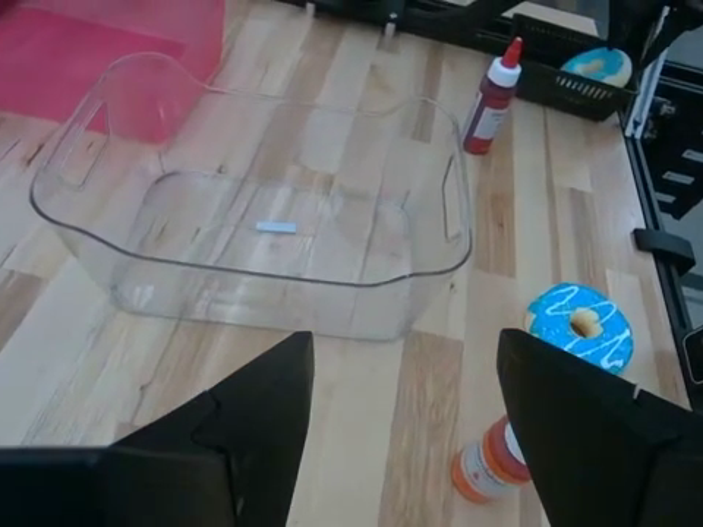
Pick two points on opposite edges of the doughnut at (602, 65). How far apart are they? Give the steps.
Real size ~ 7.2 cm
Edges: (576, 55), (632, 72)
Apparent size = sqrt((632 - 576)**2 + (72 - 55)**2) = 59 px
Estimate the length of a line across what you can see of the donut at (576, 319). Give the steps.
Real size ~ 7.9 cm
Edges: (536, 298), (632, 346)
Apparent size = sqrt((632 - 536)**2 + (346 - 298)**2) = 107 px
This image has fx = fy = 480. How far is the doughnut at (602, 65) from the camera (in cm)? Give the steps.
Distance from the camera = focal length * real size / apparent size = 480 * 7.2 / 59 = 58.6 cm
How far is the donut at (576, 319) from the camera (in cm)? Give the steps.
Distance from the camera = focal length * real size / apparent size = 480 * 7.9 / 107 = 35.4 cm
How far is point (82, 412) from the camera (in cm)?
29.6
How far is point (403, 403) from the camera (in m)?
0.335
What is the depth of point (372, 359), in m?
0.351
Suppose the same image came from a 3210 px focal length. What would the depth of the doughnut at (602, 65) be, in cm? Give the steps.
Distance from the camera = focal length * real size / apparent size = 3210 * 7.2 / 59 = 391.7 cm
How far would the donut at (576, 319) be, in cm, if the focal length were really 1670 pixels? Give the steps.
Distance from the camera = focal length * real size / apparent size = 1670 * 7.9 / 107 = 123.3 cm
